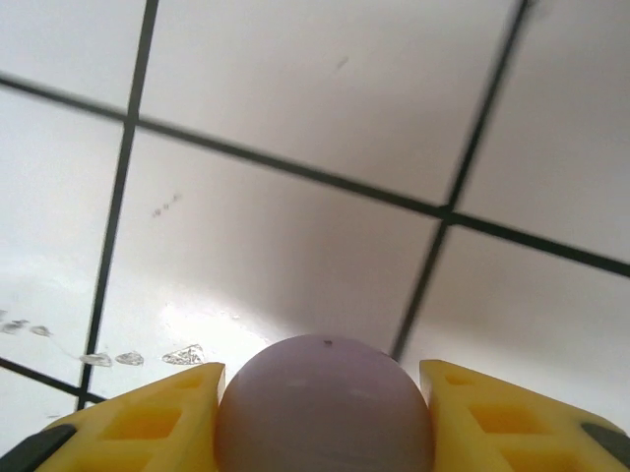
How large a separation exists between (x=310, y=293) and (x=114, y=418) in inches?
2.50

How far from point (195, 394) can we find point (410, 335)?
6.8cm

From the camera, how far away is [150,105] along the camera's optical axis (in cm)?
11.8

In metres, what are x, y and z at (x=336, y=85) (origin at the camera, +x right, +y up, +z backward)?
(0.006, 0.043, -0.108)

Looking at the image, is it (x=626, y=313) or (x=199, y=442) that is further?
(x=626, y=313)

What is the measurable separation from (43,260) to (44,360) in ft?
0.125

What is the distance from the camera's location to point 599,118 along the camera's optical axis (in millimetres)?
99

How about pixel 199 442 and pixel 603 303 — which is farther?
pixel 603 303

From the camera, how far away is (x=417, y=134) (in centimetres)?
10.7

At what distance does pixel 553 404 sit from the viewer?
0.068 m

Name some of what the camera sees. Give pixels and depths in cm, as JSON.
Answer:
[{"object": "round purple case", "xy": [324, 388], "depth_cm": 7.7}]

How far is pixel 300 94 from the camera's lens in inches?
4.34

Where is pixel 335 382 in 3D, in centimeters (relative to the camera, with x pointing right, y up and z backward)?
(0.4, -2.8, -7.7)

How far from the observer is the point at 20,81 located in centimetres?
12.3

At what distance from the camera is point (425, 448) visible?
0.078m

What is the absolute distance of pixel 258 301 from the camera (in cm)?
12.3

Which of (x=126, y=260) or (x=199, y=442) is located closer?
(x=199, y=442)

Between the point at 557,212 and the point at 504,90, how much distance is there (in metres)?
0.036
